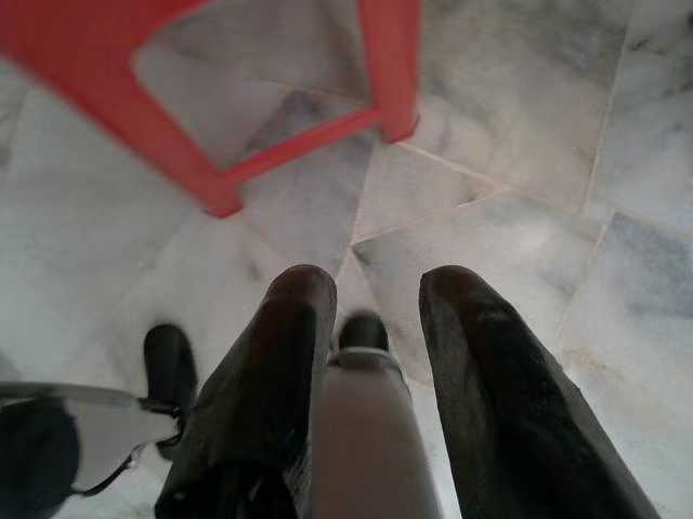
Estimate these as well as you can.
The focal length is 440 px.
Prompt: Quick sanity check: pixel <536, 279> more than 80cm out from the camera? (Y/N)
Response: N

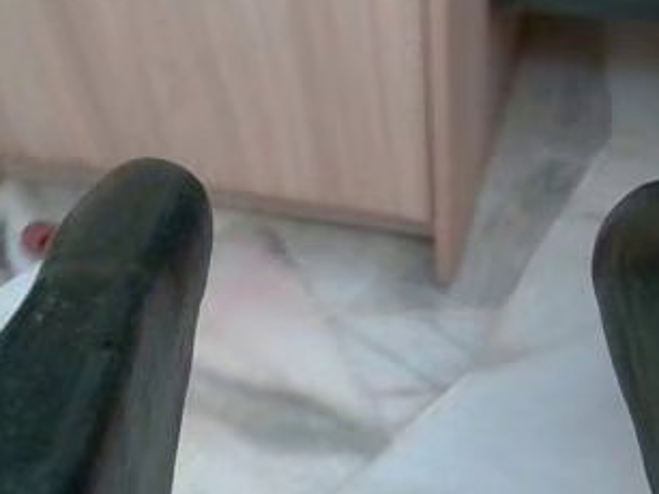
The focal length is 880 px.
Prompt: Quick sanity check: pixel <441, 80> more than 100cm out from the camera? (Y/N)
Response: N

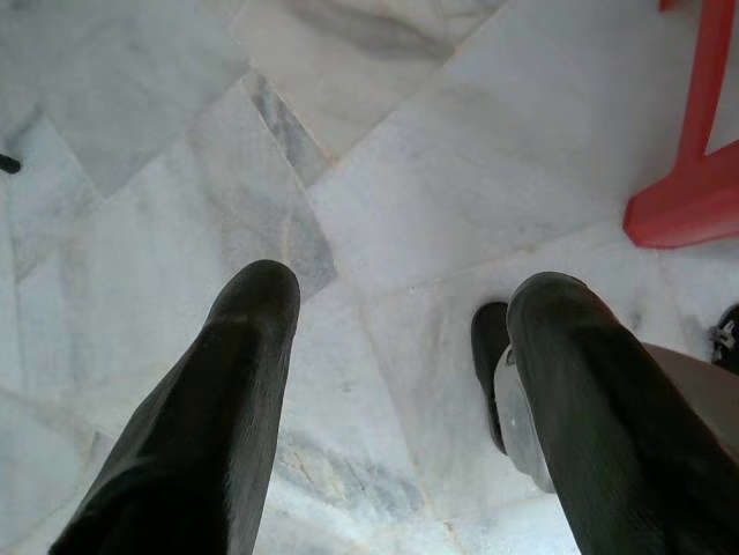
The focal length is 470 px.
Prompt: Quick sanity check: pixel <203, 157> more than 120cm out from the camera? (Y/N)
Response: N

